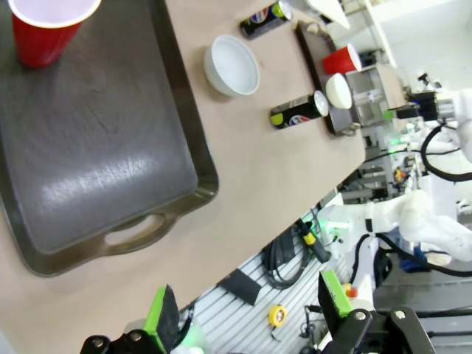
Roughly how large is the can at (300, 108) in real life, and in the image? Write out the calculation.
Actual size ≈ 12.3 cm
Opposite edges: (270, 118), (327, 101)
Apparent size = sqrt((327 - 270)^2 + (118 - 101)^2) = 59 px
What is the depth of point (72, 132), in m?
0.267
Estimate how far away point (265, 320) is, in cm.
68.2
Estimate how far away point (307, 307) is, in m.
0.696
